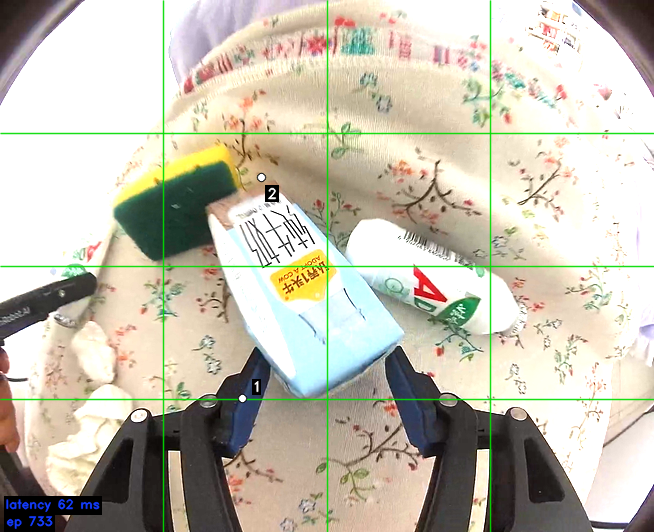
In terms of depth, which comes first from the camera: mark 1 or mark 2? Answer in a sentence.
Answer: The closer one is mark 1.
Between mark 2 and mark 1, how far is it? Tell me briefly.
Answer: Around 14.5 centimeters, point to point.
